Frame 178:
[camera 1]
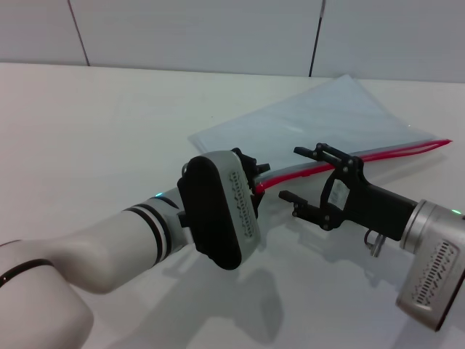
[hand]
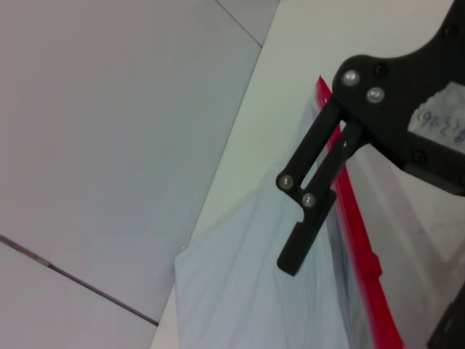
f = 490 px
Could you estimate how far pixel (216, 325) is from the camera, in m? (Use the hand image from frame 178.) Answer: 0.366 m or so.
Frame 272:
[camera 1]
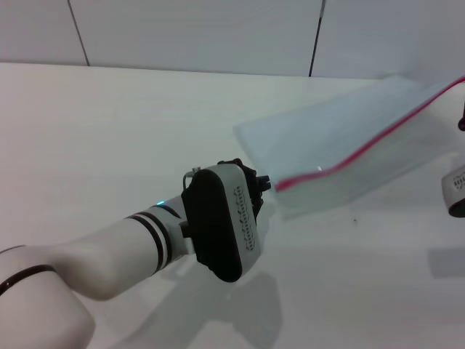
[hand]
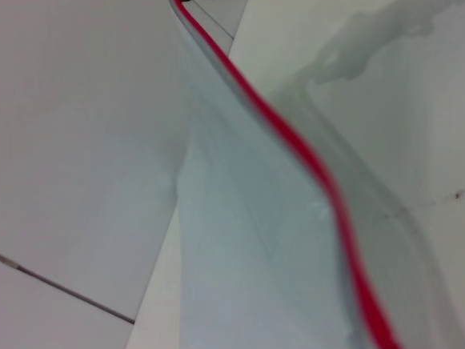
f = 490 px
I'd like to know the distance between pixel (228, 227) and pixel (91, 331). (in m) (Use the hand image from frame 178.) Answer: ~0.143 m
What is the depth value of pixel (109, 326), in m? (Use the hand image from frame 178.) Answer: Maybe 0.406 m.
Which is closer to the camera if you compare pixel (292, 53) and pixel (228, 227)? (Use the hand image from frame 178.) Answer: Pixel (228, 227) is closer to the camera.
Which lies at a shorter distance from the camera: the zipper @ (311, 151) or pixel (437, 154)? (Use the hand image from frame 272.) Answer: Pixel (437, 154) is nearer the lens.
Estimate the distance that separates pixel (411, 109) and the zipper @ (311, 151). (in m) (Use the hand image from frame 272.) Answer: roughly 0.081 m
